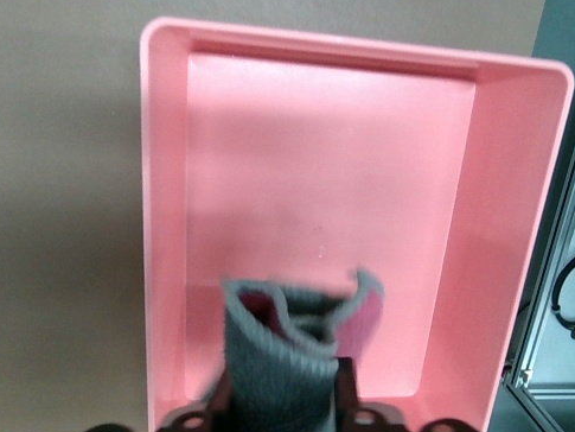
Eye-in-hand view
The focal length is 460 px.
Where in the image do you see the open pink bin, and how far from the camera (in mm)? [460, 223], 381 mm
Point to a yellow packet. I'd need a view that shows the yellow packet, and this one doesn't.
Is the charcoal-grey cloth at [279, 378] less than 51 mm from where the fingers end? True or false? true
